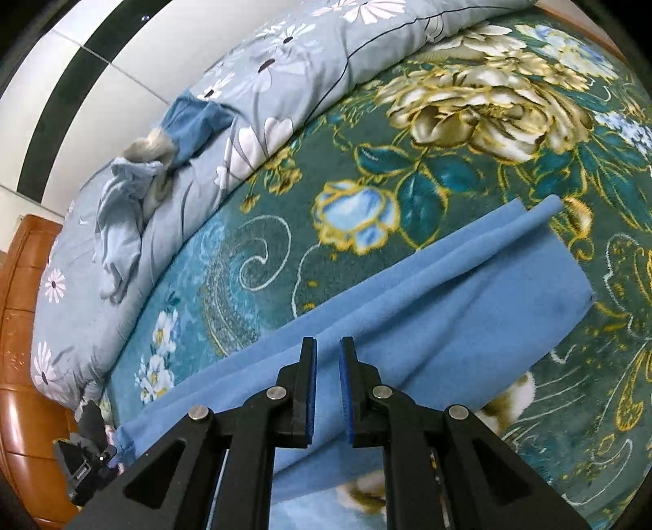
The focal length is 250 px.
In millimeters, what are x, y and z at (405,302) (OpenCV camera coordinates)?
(51, 12, 157)

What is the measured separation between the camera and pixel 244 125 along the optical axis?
271 millimetres

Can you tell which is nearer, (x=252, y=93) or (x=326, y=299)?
(x=326, y=299)

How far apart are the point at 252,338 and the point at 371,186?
0.579ft

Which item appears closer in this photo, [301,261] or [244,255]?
[301,261]

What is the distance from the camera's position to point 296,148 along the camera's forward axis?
0.269 m

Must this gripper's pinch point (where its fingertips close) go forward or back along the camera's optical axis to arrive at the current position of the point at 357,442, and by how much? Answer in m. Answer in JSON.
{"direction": "back", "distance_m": 0.059}

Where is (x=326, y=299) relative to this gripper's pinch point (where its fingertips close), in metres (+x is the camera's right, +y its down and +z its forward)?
(-0.002, -0.023, 0.071)

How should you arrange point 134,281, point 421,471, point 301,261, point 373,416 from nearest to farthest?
point 421,471
point 373,416
point 301,261
point 134,281

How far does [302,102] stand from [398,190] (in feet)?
0.575

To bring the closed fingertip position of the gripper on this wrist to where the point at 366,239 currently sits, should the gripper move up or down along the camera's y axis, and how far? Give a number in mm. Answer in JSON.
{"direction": "up", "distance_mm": 71}

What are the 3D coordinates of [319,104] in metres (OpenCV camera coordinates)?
(-0.009, -0.216, 0.252)

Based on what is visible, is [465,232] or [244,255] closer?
[465,232]

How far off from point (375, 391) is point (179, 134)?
1.367 ft

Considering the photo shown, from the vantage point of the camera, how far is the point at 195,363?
0.270 meters

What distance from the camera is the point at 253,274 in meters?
0.251

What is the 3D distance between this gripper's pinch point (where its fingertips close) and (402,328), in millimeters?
58

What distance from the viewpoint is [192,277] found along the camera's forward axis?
31.1 centimetres

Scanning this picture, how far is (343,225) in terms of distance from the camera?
0.688 feet

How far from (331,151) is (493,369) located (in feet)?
0.802

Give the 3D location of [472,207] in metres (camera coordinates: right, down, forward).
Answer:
(0.107, -0.055, 0.157)

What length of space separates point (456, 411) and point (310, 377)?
5.5 cm

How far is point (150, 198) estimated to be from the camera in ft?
1.059

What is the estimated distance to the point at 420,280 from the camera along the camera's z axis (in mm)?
158

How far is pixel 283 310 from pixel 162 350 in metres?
0.254

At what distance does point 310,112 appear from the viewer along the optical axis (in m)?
0.257

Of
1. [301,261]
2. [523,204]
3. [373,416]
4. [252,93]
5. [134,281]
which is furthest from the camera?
[134,281]
